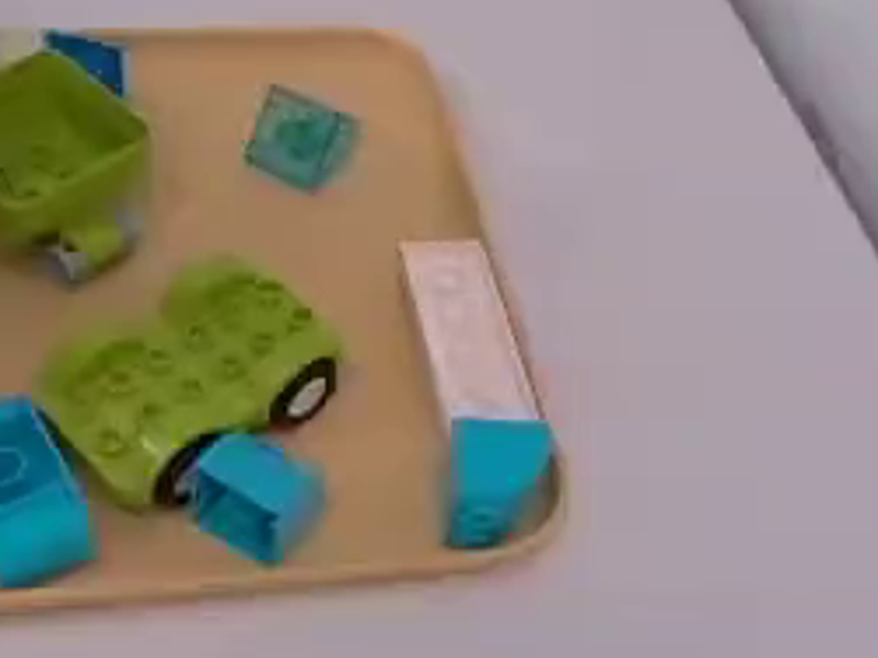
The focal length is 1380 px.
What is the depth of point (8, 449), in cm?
41.3
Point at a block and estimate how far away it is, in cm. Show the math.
Pixel: (302, 145)
Endpoints: (258, 124), (345, 160)
Size in the image = sqrt((345 - 258)^2 + (160 - 124)^2) = 94 px
True size ≈ 3.8 cm
Distance from the camera = focal length * true size / size in the image = 1380 * 3.8 / 94 = 55.8 cm
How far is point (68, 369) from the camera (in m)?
0.43
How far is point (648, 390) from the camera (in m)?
0.50
